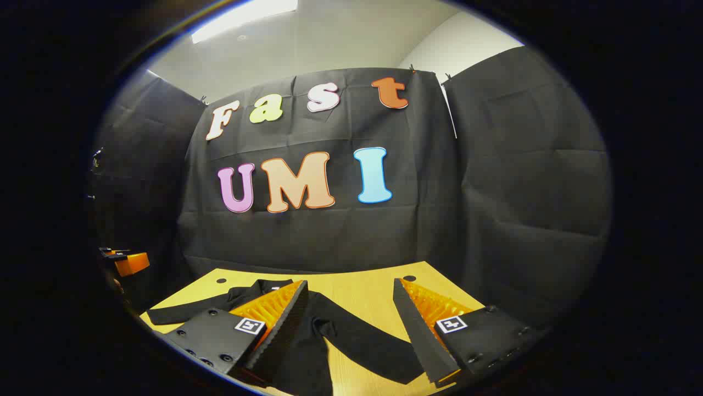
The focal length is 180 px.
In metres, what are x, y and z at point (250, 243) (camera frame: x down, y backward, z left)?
(0.187, -0.915, 0.562)

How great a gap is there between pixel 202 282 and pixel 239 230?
429 millimetres

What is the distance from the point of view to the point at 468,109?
68.2cm

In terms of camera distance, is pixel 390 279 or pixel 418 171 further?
pixel 418 171

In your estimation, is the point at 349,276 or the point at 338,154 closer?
the point at 349,276

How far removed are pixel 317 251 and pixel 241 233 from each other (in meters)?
0.467

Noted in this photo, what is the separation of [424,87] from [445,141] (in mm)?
438

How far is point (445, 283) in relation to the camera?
1.885 feet

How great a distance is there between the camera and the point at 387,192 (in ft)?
2.874

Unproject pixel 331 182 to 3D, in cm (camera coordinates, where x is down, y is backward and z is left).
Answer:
(-18.3, -89.6, 8.5)

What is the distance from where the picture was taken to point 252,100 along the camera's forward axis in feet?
2.724

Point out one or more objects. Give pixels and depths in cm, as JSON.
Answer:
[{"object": "yellow table", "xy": [362, 291], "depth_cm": 60.5}, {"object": "garment", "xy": [341, 335], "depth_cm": 35.7}]

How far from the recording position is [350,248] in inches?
35.59

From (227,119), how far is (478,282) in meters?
1.897

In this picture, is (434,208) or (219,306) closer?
(219,306)

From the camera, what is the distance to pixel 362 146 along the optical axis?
87.2 centimetres

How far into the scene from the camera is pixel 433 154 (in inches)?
32.65

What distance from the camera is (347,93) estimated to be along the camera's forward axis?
0.832 meters
